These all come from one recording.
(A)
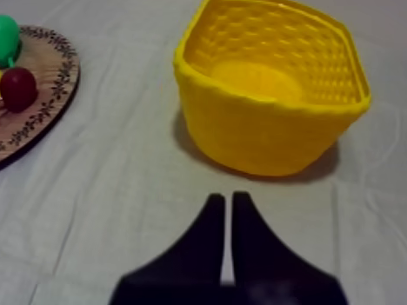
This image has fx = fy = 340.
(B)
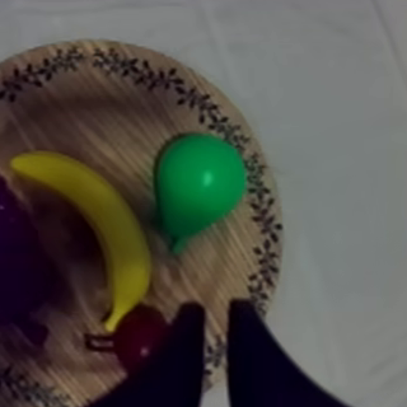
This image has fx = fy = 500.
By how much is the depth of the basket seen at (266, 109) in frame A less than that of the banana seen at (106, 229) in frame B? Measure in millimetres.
86
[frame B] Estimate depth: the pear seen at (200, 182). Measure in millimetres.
342
